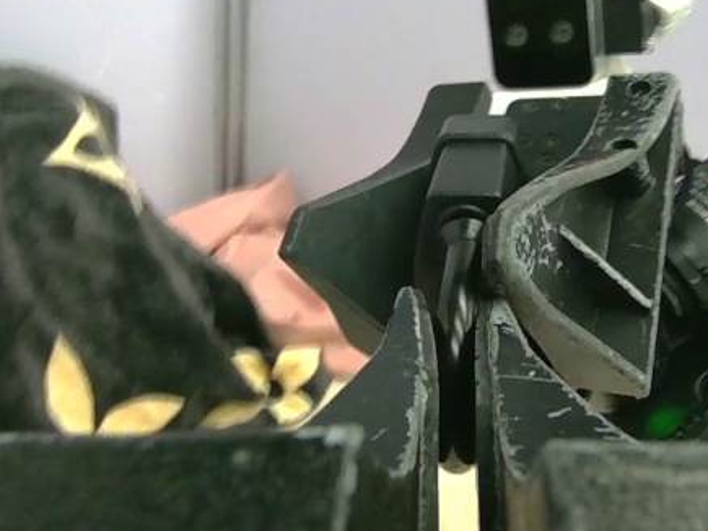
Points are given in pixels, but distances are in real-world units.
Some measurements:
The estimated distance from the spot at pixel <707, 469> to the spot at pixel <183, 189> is 96.3 centimeters.
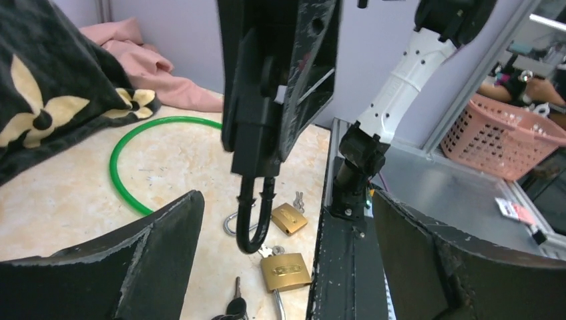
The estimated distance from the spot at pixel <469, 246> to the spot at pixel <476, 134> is 87.2 centimeters.
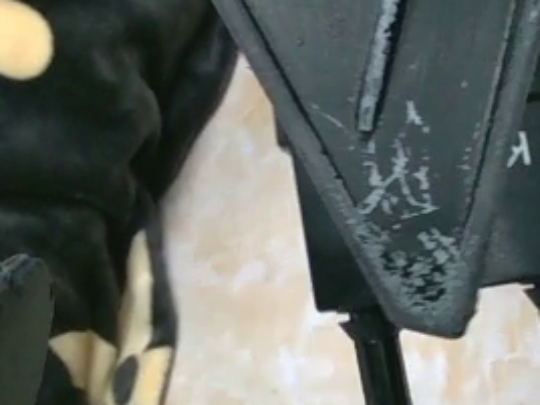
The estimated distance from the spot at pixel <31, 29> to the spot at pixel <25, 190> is 8.6 centimeters.
